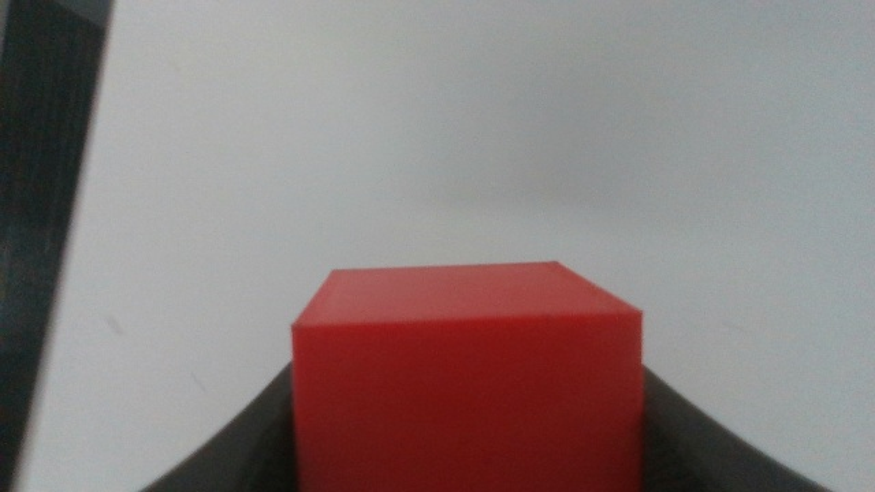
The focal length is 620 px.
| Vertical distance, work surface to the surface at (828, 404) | 0.0 cm. |
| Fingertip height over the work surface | 9.7 cm. |
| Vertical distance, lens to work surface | 21.2 cm. |
